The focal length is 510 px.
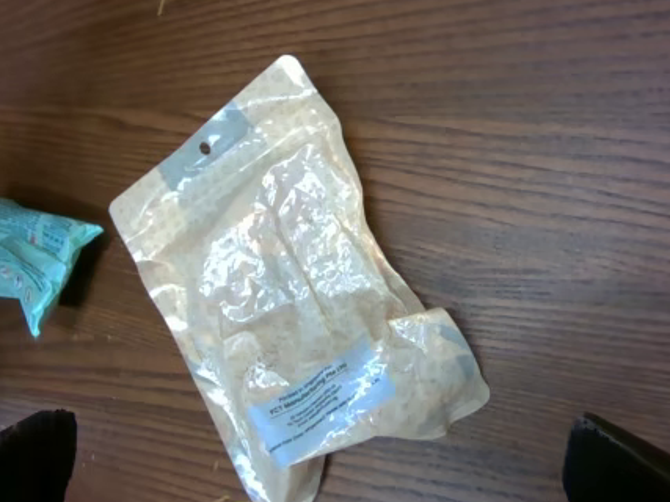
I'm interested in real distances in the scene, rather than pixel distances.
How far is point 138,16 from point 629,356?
378 millimetres

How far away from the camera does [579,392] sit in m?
0.241

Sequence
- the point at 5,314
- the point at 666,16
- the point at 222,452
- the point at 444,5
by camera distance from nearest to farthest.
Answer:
the point at 666,16, the point at 444,5, the point at 222,452, the point at 5,314

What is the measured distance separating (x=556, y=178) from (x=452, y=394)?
118 mm

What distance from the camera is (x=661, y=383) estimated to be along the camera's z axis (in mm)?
230

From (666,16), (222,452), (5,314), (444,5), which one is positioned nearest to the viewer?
(666,16)

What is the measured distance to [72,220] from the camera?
0.344 m

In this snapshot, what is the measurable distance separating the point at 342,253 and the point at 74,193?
230 mm

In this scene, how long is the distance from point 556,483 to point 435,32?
24.0 centimetres

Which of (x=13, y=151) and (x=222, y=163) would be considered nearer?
(x=222, y=163)

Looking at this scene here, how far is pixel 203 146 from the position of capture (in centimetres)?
30.4

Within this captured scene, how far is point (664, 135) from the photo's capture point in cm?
23.9

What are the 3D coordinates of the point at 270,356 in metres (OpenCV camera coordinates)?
(-0.035, 0.057, 0.271)

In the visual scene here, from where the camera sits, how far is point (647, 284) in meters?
0.236

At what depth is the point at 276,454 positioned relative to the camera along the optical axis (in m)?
0.251

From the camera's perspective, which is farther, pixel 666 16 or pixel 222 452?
pixel 222 452

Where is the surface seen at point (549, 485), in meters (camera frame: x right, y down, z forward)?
(0.101, 0.111, 0.242)

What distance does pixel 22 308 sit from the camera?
0.348 m

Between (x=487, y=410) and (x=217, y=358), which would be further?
(x=217, y=358)

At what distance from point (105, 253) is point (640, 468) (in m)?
0.351

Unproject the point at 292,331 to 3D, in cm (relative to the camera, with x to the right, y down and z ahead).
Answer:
(-2.3, 4.3, 26.9)

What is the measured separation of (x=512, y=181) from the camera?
0.262 metres

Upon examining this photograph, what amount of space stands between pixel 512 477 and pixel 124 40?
37.9cm
